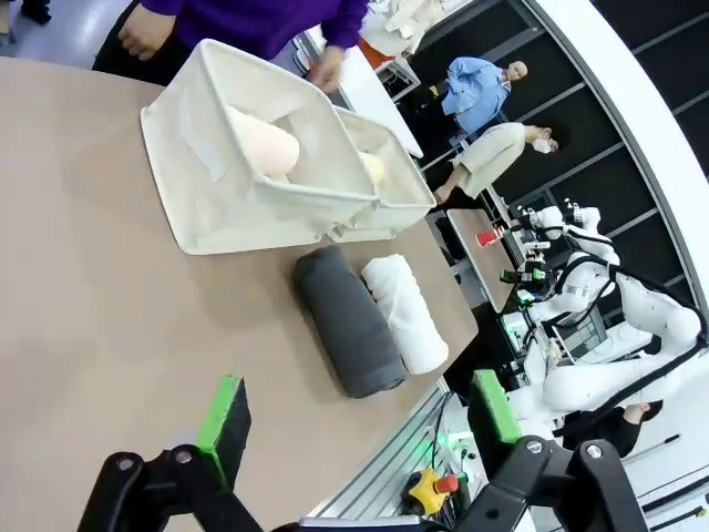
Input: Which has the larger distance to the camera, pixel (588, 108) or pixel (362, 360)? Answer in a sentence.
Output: Pixel (588, 108) is further.
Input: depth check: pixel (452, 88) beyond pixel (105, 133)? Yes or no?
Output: yes
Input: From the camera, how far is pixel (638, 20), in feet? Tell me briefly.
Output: 9.4 feet.
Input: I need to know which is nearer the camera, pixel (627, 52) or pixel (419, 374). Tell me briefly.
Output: Pixel (419, 374), by the look of it.
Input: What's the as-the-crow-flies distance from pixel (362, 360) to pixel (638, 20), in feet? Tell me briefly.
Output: 15.7 feet
